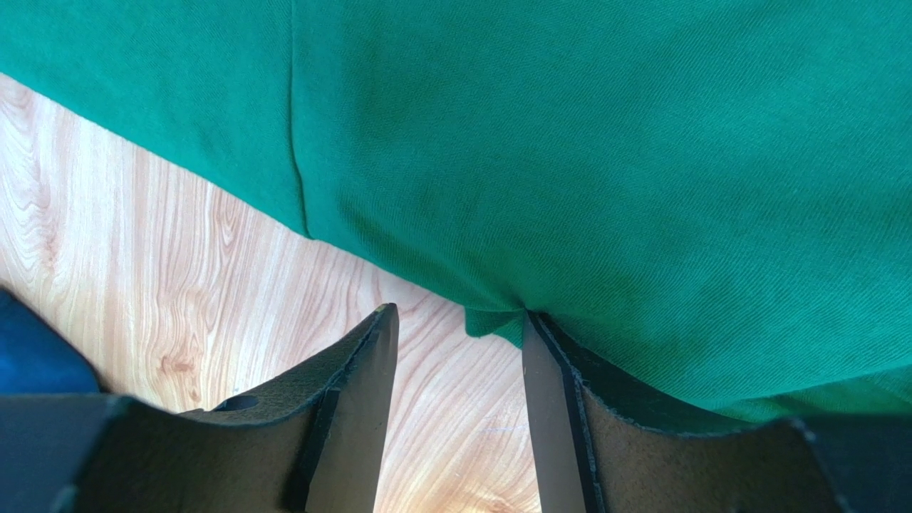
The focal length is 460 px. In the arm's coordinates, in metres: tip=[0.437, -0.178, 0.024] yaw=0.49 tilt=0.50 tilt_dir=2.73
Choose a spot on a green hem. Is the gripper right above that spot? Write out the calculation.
Green hem: pixel (429, 281)
Going straight down, the gripper lands at: (465, 310)
Error right in the image ~ -0.012 m
Error up in the image ~ 0.010 m
Image right, in the arm's axes = (cos(yaw), sin(yaw)) = (cos(0.49), sin(0.49)) = (0.882, 0.471)
Image up, in the arm's axes = (-sin(yaw), cos(yaw)) = (-0.471, 0.882)
Move = error right * image right + error up * image up = -0.012 * (0.882, 0.471) + 0.010 * (-0.471, 0.882) = (-0.015, 0.003) m
Target = tip + move = (0.437, -0.178) + (-0.015, 0.003) = (0.422, -0.175) m
Distance to move = sqrt((-0.015)**2 + 0.003**2) = 0.015 m
Lined up (within 0.02 m)? 0.015 < 0.02, so yes
